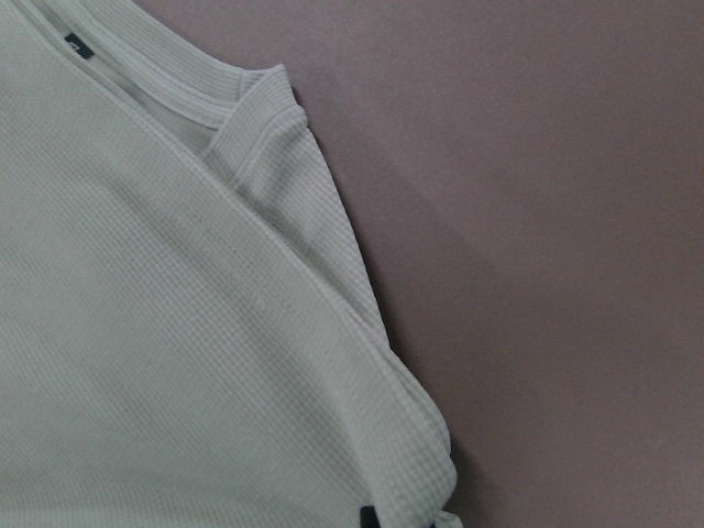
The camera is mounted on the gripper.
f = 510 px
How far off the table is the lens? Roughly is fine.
It's 193 mm up.
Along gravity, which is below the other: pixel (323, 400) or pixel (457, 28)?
It's pixel (457, 28).
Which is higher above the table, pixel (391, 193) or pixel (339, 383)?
It's pixel (339, 383).
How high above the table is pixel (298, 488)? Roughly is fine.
It's 22 mm up.
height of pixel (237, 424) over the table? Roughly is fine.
It's 18 mm up.
